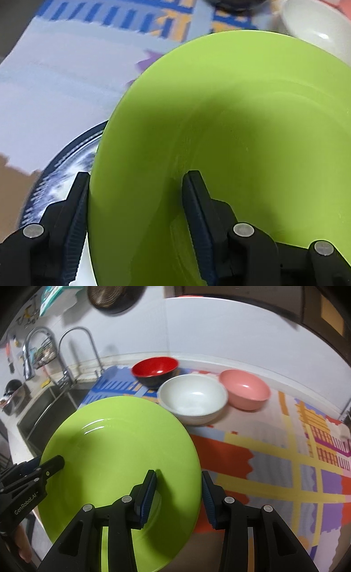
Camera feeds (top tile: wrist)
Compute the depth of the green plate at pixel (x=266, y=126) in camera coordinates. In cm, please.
About 15.7 cm
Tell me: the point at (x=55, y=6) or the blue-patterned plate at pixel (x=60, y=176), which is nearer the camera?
The blue-patterned plate at pixel (x=60, y=176)
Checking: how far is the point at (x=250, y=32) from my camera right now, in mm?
About 167 mm
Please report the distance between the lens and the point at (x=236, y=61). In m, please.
About 0.160 m
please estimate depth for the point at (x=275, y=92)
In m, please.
About 0.165 m
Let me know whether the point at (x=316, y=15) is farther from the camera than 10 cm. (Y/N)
Y
